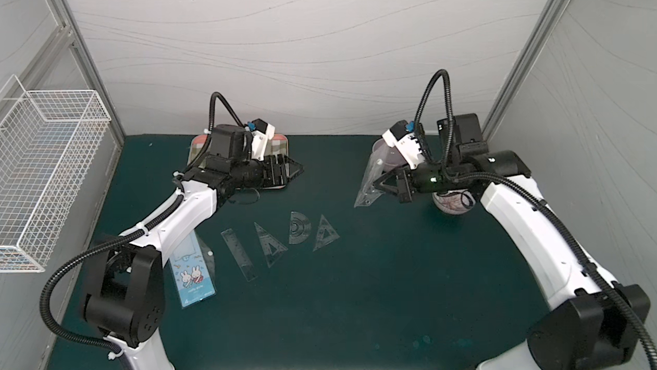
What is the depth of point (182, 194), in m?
0.59
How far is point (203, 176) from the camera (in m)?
0.68
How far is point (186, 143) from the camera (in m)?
1.21
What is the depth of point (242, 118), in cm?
81.1
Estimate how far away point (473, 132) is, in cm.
62.8
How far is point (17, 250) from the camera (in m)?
0.55
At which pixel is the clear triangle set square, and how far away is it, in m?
(325, 239), 1.007 m
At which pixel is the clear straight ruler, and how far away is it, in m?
(230, 238), 1.008 m
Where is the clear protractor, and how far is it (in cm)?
(299, 227), 102.9 cm
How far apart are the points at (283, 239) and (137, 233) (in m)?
0.54
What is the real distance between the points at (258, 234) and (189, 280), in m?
0.21
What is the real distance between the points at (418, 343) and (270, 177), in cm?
49.0
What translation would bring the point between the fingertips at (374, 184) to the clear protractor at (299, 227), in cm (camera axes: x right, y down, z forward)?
-15.0, 12.2, 23.6
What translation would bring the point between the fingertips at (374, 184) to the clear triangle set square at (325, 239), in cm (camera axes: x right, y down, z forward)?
-8.2, 15.2, 21.4
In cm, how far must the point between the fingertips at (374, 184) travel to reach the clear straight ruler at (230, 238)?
42.3
